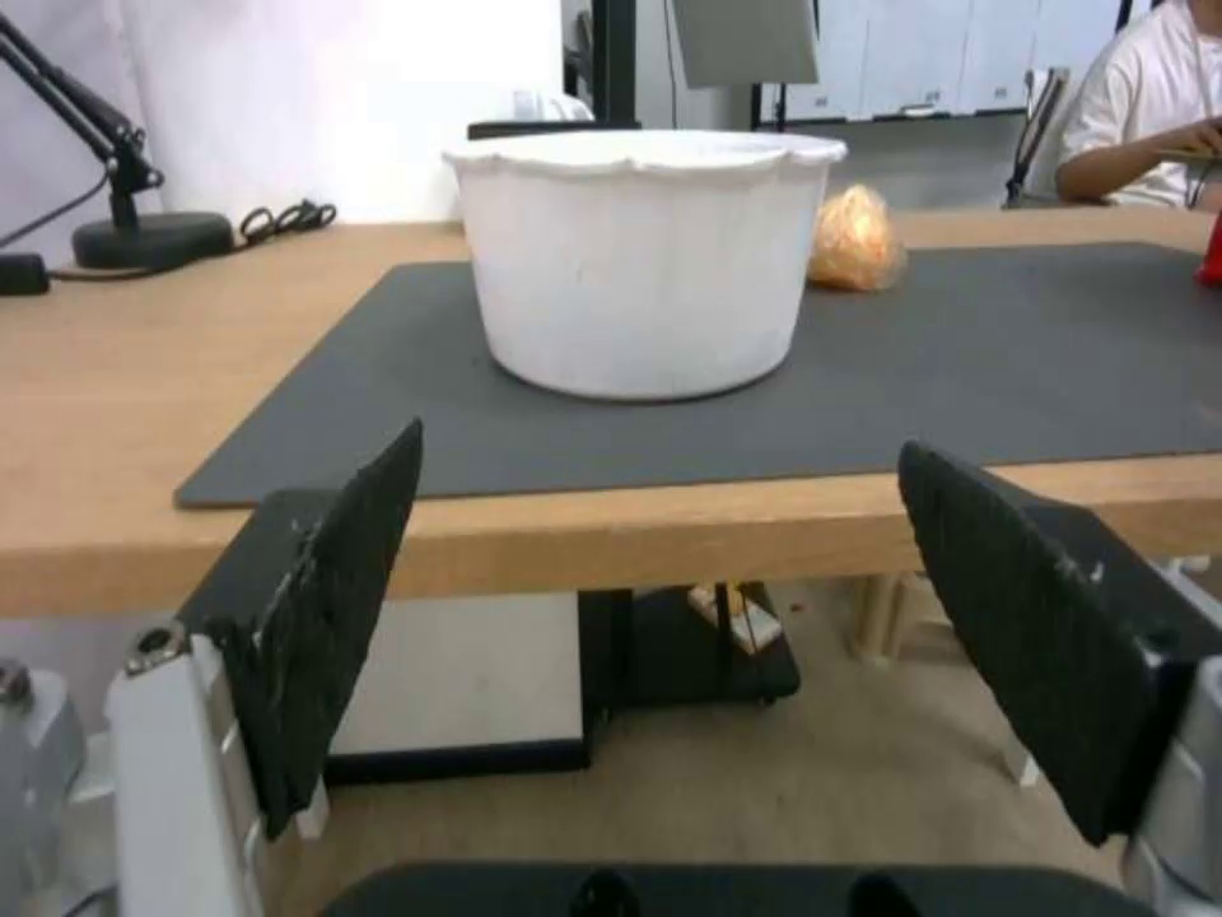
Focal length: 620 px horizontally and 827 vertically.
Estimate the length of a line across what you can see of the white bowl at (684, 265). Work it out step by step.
True size: about 18.4 cm
Opposite edges: (474, 265), (805, 265)
Size in pixels = 805 - 474 = 331 px
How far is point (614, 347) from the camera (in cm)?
32.6
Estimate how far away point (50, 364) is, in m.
0.421
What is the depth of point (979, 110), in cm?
283.1
